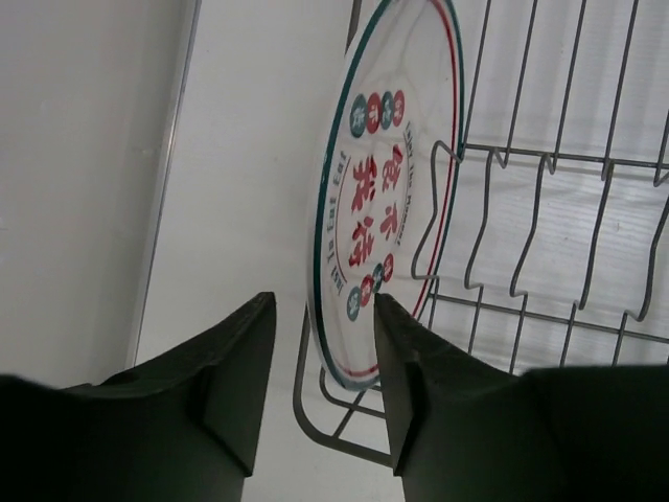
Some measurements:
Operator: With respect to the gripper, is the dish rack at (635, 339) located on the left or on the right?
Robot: Right
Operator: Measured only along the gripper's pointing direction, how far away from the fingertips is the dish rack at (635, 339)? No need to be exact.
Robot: Approx. 5 centimeters
